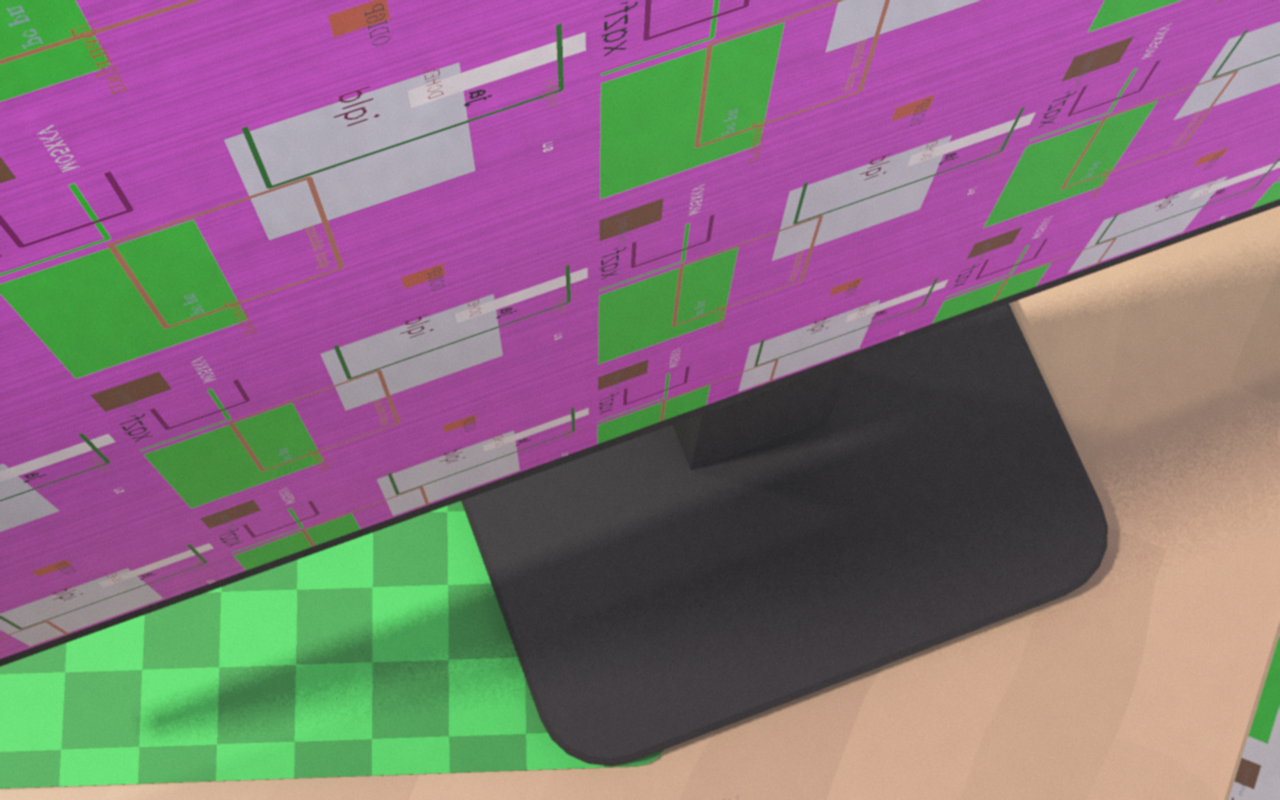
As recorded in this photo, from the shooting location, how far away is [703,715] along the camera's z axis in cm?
65.8

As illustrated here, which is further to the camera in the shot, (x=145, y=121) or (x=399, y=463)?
(x=399, y=463)

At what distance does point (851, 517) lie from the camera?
0.680 meters

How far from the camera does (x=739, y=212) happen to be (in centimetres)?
41.7

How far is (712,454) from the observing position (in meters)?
0.673

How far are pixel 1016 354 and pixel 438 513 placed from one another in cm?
22.4

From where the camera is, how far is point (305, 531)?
530 mm

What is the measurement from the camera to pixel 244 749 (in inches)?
25.99

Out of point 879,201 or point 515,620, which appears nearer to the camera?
point 879,201

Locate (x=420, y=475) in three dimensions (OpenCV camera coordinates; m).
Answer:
(-0.061, 0.021, 0.520)

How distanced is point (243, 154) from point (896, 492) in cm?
41.7

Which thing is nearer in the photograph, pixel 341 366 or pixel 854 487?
pixel 341 366

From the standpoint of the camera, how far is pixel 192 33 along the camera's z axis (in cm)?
26.5

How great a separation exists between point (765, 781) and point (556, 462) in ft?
0.556

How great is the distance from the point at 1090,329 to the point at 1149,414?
0.129ft

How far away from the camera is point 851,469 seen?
2.247 ft

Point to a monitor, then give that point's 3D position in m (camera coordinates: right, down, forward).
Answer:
(583,286), at (-0.013, -0.026, 0.424)

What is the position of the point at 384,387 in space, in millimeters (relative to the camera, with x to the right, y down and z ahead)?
(-60, -3, 439)
